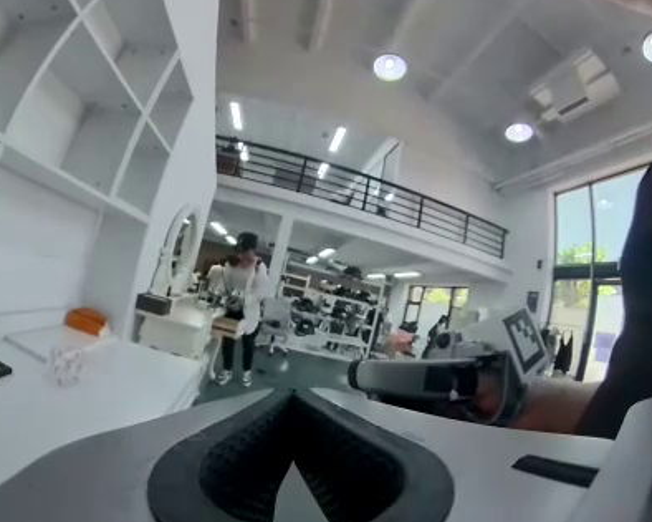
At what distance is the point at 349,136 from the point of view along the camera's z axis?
18.101ft

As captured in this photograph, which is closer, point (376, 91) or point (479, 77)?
point (479, 77)

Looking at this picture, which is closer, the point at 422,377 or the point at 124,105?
the point at 422,377

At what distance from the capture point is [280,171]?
15.612ft

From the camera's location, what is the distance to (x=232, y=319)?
81.87 inches

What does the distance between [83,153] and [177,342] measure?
4.002 feet

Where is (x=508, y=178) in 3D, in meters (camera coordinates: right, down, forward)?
(4.808, -2.140, 5.838)

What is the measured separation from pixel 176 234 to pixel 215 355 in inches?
53.05

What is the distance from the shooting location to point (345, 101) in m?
5.118

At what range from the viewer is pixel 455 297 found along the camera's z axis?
648.8 centimetres

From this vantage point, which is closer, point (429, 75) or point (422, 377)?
point (422, 377)

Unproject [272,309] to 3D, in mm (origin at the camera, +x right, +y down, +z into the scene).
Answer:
(-914, 832, 4189)

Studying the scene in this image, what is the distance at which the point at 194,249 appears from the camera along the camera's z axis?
2.210 metres

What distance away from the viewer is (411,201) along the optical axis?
5.210 metres

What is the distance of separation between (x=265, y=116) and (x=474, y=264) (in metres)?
5.528

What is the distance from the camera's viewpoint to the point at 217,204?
454.7 cm

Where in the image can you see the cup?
(65,360)

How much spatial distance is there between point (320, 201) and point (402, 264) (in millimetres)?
2686
